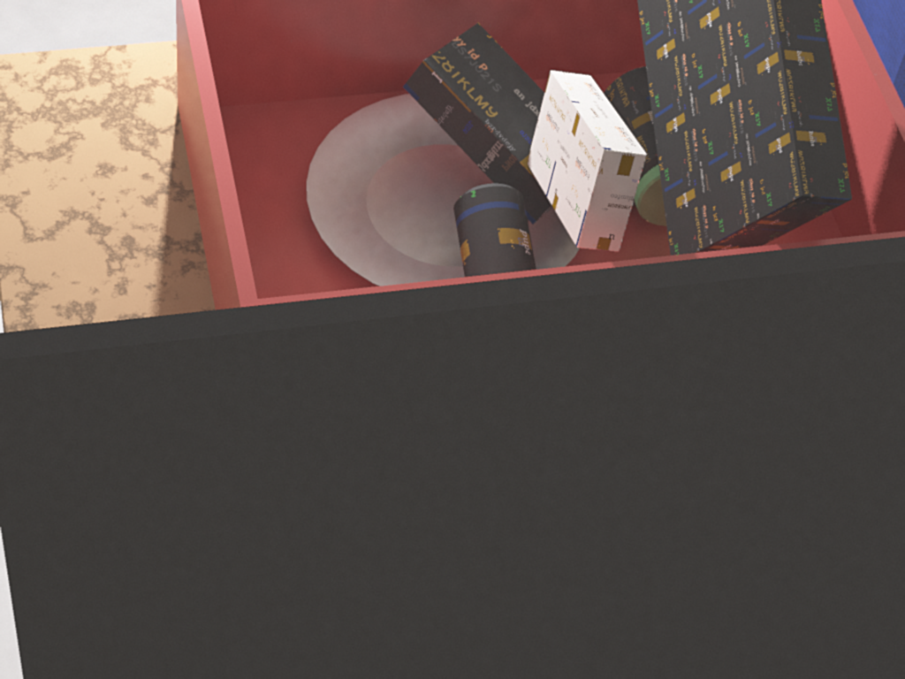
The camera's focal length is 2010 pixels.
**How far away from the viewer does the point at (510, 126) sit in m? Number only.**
1.79

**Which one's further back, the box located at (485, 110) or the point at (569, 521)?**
box located at (485, 110)

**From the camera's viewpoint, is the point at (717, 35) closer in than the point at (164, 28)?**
Yes.

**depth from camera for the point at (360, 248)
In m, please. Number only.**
1.79

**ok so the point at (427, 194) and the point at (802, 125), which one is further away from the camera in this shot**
point at (427, 194)

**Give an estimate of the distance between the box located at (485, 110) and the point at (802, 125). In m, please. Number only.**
0.31

